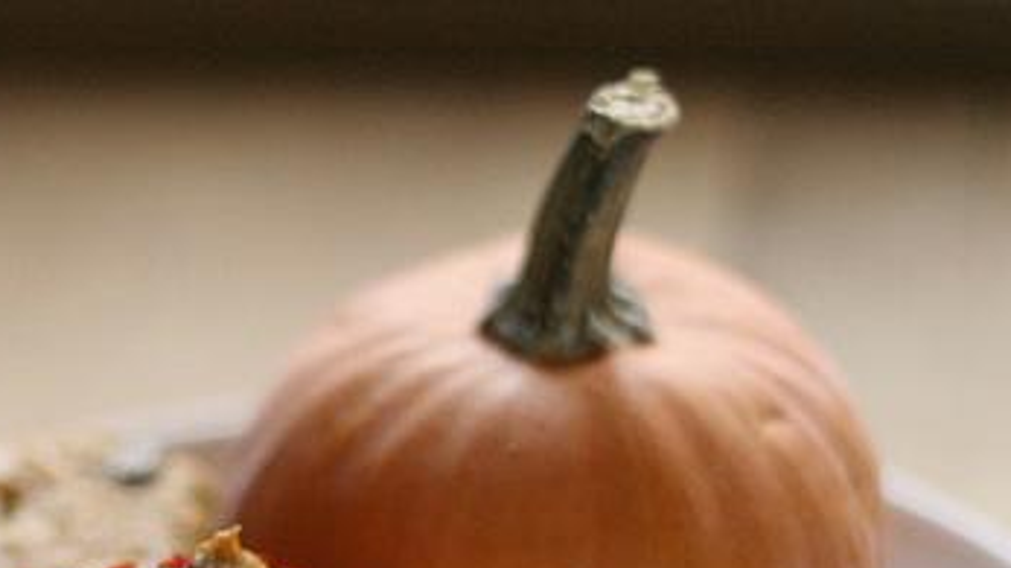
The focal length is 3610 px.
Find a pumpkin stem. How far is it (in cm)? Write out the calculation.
Location: (584, 234)
Endpoints: (543, 362), (639, 71)
Size in the image = sqrt((639 - 543)^2 + (362 - 71)^2) = 306 px
Real size ≈ 4.5 cm
Distance from the camera = focal length * real size / size in the image = 3610 * 4.5 / 306 = 53.1 cm
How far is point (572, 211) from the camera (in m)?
0.522
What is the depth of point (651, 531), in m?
0.510
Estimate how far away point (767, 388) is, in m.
0.528
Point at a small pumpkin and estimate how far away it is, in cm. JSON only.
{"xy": [584, 505], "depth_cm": 51.1}
